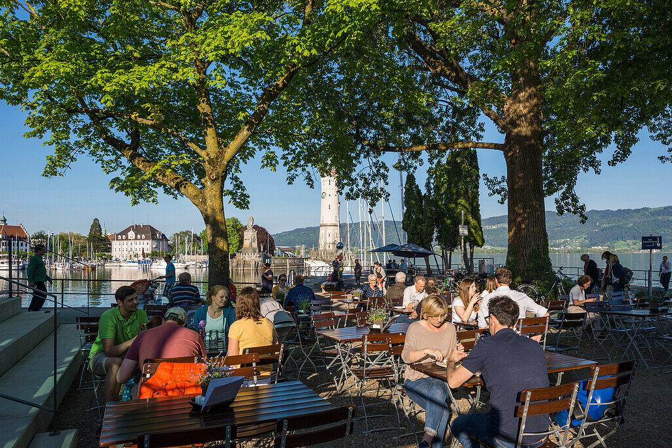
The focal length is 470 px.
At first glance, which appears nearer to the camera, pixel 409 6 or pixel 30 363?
pixel 30 363

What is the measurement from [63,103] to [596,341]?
12995mm

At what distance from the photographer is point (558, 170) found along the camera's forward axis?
60.8 ft

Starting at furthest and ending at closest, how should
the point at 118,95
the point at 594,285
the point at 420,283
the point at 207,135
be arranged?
1. the point at 594,285
2. the point at 207,135
3. the point at 118,95
4. the point at 420,283

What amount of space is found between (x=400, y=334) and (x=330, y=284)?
14.9 m

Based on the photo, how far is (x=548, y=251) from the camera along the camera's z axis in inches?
539

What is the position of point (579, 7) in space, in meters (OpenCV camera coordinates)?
(4.90, -4.37, 9.54)

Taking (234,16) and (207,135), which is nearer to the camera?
(234,16)

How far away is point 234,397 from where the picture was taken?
3338mm

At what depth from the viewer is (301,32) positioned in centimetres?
993

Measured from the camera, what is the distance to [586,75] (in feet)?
29.7

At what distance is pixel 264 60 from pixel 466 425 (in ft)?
29.7

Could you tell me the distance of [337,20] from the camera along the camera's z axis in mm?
9188

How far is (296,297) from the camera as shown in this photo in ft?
32.6

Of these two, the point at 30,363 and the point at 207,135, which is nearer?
the point at 30,363

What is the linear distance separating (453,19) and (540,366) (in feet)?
33.8

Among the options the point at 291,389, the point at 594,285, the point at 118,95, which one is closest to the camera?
the point at 291,389

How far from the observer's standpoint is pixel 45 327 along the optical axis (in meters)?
7.79

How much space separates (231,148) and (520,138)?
26.1 feet

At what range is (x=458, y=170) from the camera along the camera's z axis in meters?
19.8

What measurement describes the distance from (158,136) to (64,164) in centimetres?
284

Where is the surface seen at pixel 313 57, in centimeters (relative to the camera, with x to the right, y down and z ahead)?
(-49, -358, 1020)

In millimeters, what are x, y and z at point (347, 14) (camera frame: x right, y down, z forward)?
(234, -4184, 9455)
